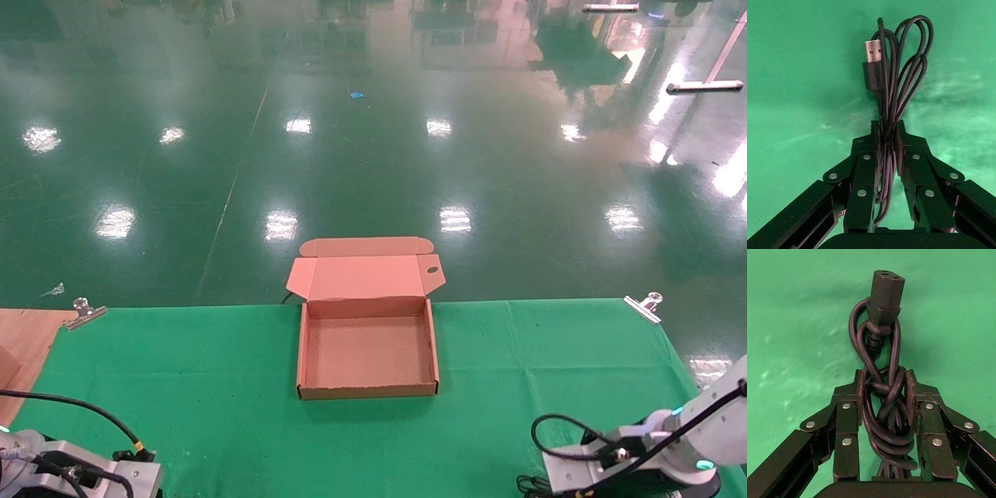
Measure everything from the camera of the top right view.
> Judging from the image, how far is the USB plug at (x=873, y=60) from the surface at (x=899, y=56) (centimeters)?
Roughly 1.6 cm in a straight line.
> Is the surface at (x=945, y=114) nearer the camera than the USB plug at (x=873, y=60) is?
No.
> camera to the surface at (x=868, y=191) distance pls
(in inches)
Roughly 3.5 in.
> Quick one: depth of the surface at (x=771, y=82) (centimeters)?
About 15.3 cm from the camera.
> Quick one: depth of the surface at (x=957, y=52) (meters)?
Somewhere near 0.153 m.
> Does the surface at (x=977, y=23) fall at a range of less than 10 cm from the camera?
No.
